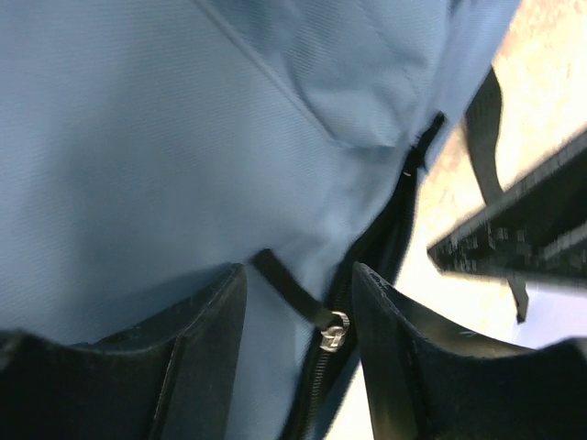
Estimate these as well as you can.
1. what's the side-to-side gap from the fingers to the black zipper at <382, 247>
0.041 m to the right
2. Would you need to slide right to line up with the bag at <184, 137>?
no
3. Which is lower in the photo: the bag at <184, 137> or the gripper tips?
the gripper tips
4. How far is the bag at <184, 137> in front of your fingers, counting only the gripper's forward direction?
0.012 m
